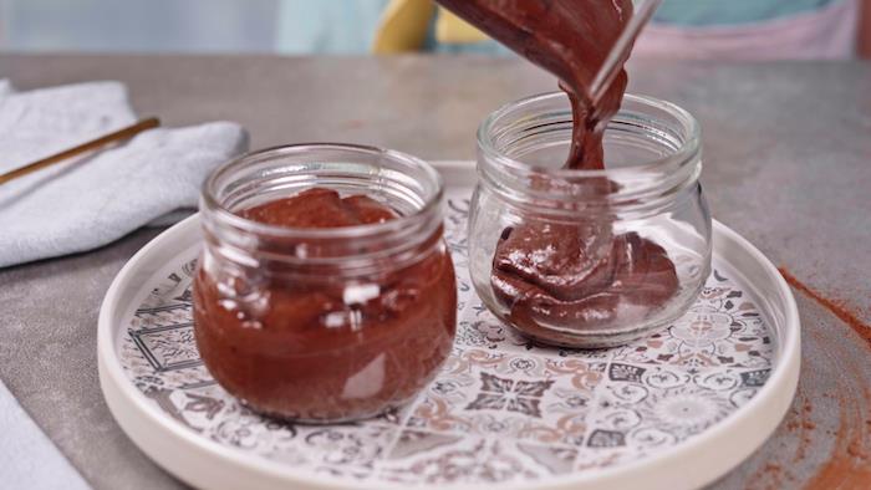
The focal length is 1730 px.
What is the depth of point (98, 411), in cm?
60.6
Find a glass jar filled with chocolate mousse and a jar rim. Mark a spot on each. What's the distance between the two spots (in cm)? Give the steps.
Glass jar filled with chocolate mousse: pixel (324, 281), depth ≈ 54.3 cm
Jar rim: pixel (320, 231), depth ≈ 53.9 cm
Difference in the image plane ≈ 1.6 cm
Depth difference = 54.3 − 53.9 = 0.4 cm
Distance = √(difference in the image plane² + depth difference²) = √(1.6² + 0.4²) = 1.6 cm
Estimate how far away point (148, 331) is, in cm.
63.6
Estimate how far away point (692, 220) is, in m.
0.621
